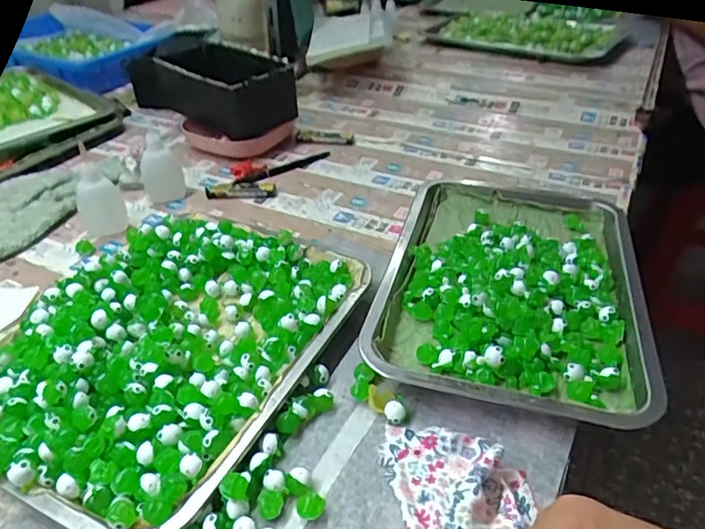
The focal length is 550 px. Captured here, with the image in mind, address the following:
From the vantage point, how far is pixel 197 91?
0.687 metres

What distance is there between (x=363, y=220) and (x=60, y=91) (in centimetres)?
57.0

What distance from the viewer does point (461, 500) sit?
0.310 meters

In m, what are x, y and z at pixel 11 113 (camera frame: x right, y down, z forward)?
(-0.474, -0.210, 0.762)

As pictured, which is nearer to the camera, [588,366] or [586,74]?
[588,366]

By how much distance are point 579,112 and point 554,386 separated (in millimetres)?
410

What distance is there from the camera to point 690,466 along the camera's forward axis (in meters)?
1.039

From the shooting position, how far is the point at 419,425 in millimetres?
375

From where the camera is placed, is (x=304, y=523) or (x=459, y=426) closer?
(x=304, y=523)

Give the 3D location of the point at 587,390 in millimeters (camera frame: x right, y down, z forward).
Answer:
(163, 87, 380)

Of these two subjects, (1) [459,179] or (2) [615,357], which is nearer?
(2) [615,357]

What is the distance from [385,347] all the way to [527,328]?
108mm

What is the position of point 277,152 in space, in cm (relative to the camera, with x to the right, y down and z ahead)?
(-9.6, -14.4, 70.1)

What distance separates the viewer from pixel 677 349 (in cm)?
109.9

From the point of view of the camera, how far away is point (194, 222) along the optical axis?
21.48 inches

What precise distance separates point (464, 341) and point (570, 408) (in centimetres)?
8.6

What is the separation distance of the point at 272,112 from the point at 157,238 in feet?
0.830

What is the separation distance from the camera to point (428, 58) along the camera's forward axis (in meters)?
0.795

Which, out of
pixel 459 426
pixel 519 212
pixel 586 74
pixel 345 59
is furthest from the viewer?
pixel 345 59

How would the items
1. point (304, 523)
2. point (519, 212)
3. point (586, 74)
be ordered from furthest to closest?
point (586, 74)
point (519, 212)
point (304, 523)

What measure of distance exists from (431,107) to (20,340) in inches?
22.06

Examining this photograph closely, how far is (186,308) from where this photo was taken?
466mm

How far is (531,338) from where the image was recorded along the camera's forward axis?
1.326 feet
